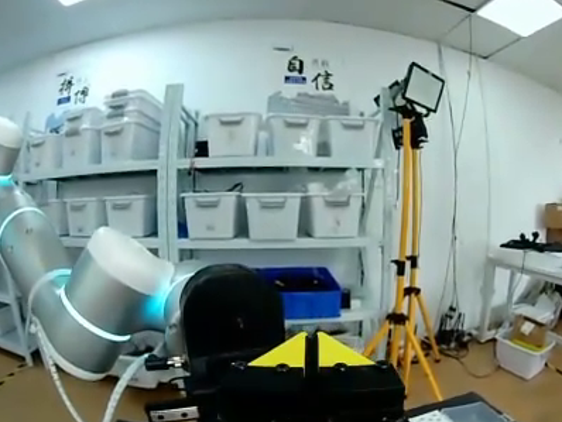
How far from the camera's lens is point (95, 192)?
6.134 feet

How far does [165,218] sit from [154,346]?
82.1cm

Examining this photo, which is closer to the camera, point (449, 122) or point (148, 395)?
point (148, 395)

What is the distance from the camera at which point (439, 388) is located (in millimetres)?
1420

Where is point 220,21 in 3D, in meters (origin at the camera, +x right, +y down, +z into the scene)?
(-0.520, -1.518, 2.018)

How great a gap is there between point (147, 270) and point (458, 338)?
97.72 inches

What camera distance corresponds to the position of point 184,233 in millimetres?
1554

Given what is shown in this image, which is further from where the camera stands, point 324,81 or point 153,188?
point 324,81

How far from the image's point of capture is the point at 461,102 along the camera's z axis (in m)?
2.134

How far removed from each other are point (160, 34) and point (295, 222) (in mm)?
1938

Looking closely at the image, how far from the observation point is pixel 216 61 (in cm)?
202.0

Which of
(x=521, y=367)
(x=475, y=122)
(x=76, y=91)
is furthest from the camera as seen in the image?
(x=475, y=122)

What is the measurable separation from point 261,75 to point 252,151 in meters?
0.868

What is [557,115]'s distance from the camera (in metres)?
2.233

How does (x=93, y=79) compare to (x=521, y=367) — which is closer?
(x=521, y=367)

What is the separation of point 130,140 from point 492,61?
10.482 ft

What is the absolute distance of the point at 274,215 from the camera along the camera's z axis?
56.61 inches

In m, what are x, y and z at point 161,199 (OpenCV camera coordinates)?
(-0.634, -0.065, 1.492)

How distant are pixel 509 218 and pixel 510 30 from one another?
68.84 inches

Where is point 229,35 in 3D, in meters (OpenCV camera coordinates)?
(-0.434, -1.366, 2.022)

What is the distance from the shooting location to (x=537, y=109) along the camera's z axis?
86.94 inches

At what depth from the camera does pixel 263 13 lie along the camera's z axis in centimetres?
196.9

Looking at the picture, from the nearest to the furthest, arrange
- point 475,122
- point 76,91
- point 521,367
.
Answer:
point 521,367, point 76,91, point 475,122
